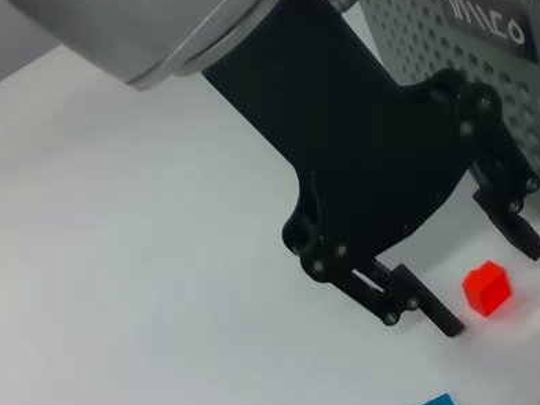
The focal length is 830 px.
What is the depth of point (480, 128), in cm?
26.2
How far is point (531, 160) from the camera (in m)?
0.330
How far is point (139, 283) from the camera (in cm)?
43.9
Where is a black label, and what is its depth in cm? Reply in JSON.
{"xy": [493, 19], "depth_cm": 28.7}
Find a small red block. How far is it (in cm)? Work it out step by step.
Pixel: (486, 285)
Opposite edges: (470, 302), (504, 273)
Span in pixels = √((504 - 470)² + (302 - 273)²) = 45 px
Real span ≈ 1.8 cm
Distance = focal length · real span / span in pixels = 830 · 1.8 / 45 = 33.2 cm
